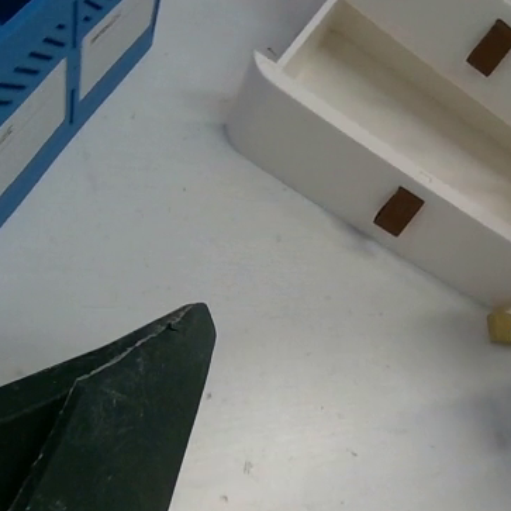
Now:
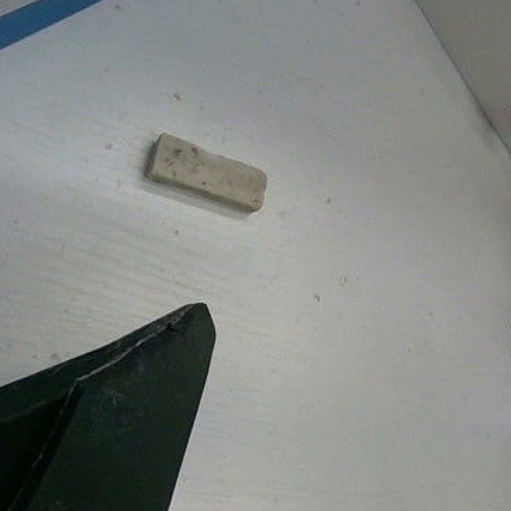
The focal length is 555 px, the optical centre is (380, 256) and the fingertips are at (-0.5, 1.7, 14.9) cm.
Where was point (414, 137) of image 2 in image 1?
[283, 288]
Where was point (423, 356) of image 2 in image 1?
[359, 501]
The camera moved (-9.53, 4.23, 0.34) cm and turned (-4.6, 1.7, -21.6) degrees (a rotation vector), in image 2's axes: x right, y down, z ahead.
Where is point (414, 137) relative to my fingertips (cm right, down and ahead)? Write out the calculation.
Same point in image 1: (283, 288)
Lens distortion: small
Corrected for the turn = (283, 288) rotated by (4.6, -1.7, 21.6) degrees = (269, 203)
Parallax in x = 269 - 414 = -145 px
Pixels from centre = 269 - 380 = -111 px
Depth = (focal length · move right - pixels from centre · move ahead) / parallax = (555 · (-9.53) - (-111) · 0.34) / (-145) = (-5289.15 - (-37.74)) / (-145) = -5251.41 / (-145) = 36.2 cm
Right of the camera = (x - centre x) · depth / focal length = (414 - 380) · 36.2 / 555 = 2.2 cm
Down from the camera = (y - centre y) · depth / focal length = (137 - 256) · 36.2 / 555 = -7.8 cm
From the fingertips = (right, down, depth) - fingertips = (2.2, -7.8, 36.2) - (-0.5, 1.7, 14.9) = (2.7, -9.5, 21.3) cm
Would closing now pinch that exact spot? no
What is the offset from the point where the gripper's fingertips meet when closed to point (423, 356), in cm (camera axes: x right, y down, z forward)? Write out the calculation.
Same point in image 1: (359, 501)
Lens distortion: small
Corrected for the turn = (359, 501) rotated by (4.6, -1.7, 21.6) degrees = (265, 424)
Parallax in x = 265 - 423 = -158 px
Pixels from centre = 265 - 380 = -115 px
Depth = (focal length · move right - pixels from centre · move ahead) / parallax = (555 · (-9.53) - (-115) · 0.34) / (-158) = (-5289.15 - (-39.1)) / (-158) = -5250.05 / (-158) = 33.2 cm
Right of the camera = (x - centre x) · depth / focal length = (423 - 380) · 33.2 / 555 = 2.6 cm
Down from the camera = (y - centre y) · depth / focal length = (356 - 256) · 33.2 / 555 = 6.0 cm
From the fingertips = (right, down, depth) - fingertips = (2.6, 6.0, 33.2) - (-0.5, 1.7, 14.9) = (3.1, 4.3, 18.3) cm
Would closing now pinch that exact spot? no
